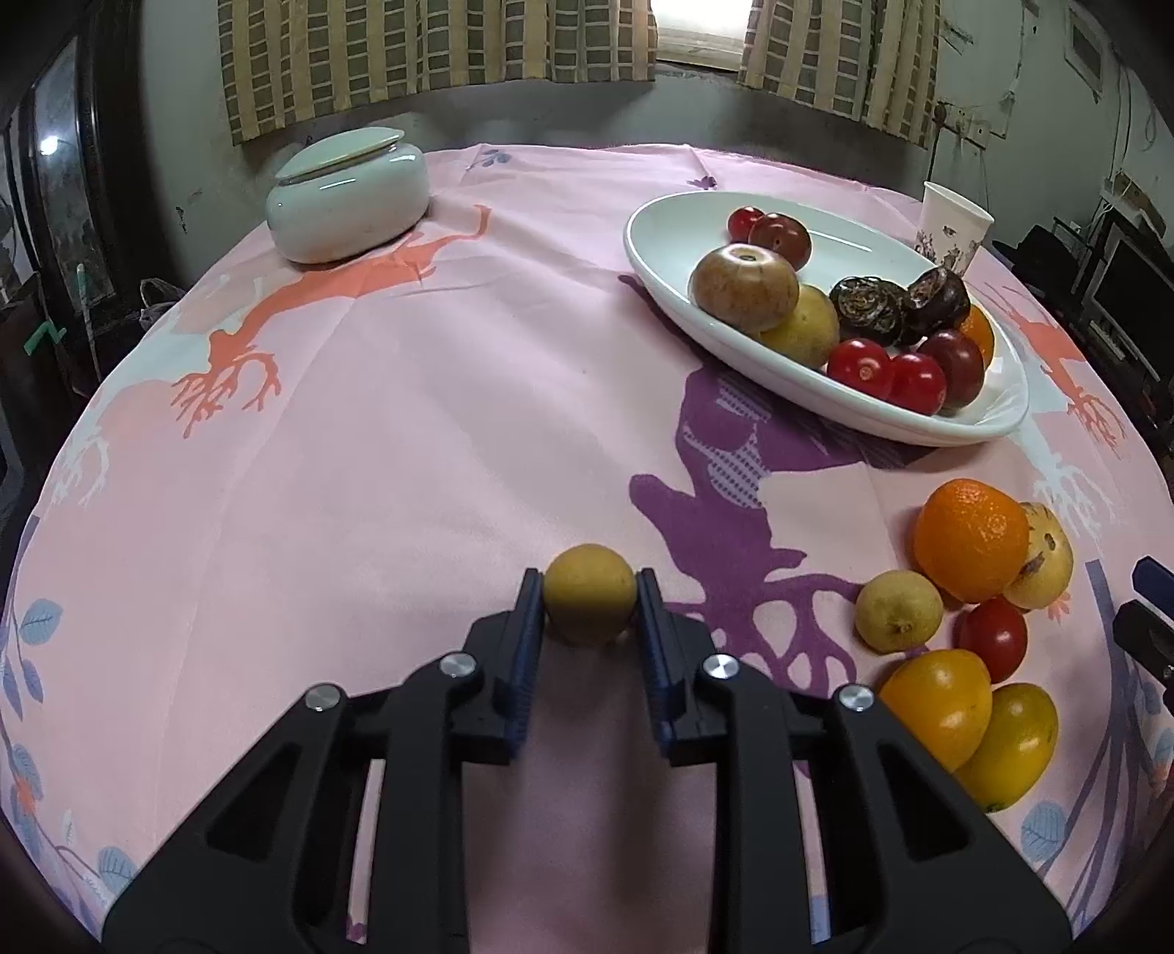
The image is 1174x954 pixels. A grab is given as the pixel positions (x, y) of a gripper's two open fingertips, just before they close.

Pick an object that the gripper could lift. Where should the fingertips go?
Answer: [[850, 559], [913, 686]]

